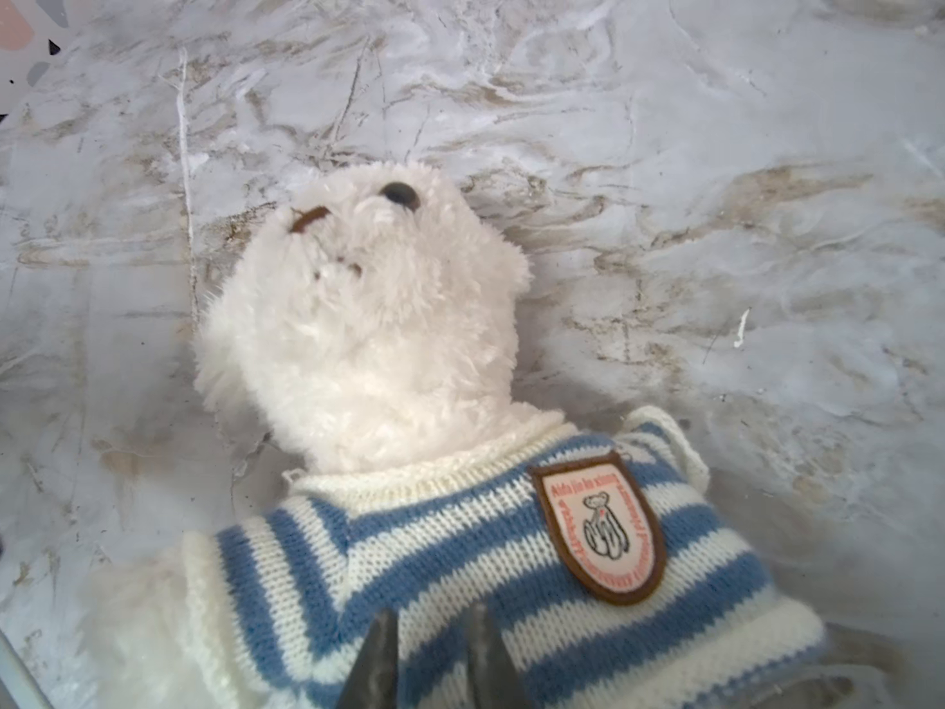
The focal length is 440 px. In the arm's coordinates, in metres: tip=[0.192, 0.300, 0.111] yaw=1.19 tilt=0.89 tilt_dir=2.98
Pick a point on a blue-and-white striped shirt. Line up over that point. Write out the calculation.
Blue-and-white striped shirt: at (427, 534)
Spot straight below the gripper: (440, 623)
Gap right in the picture ≈ -0.003 m
Gap up in the picture ≈ 0.019 m
Picture right, in the arm's axes = (cos(yaw), sin(yaw)) = (cos(1.19), sin(1.19)) = (0.372, 0.928)
Picture up, in the arm's axes = (-sin(yaw), cos(yaw)) = (-0.928, 0.372)
Move = gap right * picture right + gap up * picture up = -0.003 * (0.372, 0.928) + 0.019 * (-0.928, 0.372) = (-0.019, 0.004) m
Target = tip + move = (0.192, 0.300) + (-0.019, 0.004) = (0.173, 0.304) m
Distance to move = sqrt((-0.019)^2 + 0.004^2) = 0.019 m
Lined up to begin with (within 0.02 m)? 0.019 < 0.02, so yes
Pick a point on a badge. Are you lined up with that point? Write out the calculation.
Badge: at (599, 529)
Spot straight below the gripper: (440, 623)
Gap right in the picture ≈ 0.041 m
Gap up in the picture ≈ 0.020 m
Picture right, in the arm's axes = (cos(yaw), sin(yaw)) = (cos(1.19), sin(1.19)) = (0.372, 0.928)
Picture up, in the arm's axes = (-sin(yaw), cos(yaw)) = (-0.928, 0.372)
Move = gap right * picture right + gap up * picture up = 0.041 * (0.372, 0.928) + 0.020 * (-0.928, 0.372) = (-0.003, 0.045) m
Target = tip + move = (0.192, 0.300) + (-0.003, 0.045) = (0.189, 0.345) m
Distance to move = sqrt((-0.003)^2 + 0.045^2) = 0.045 m
Lined up (within 0.02 m)? 0.045 >= 0.02, so no
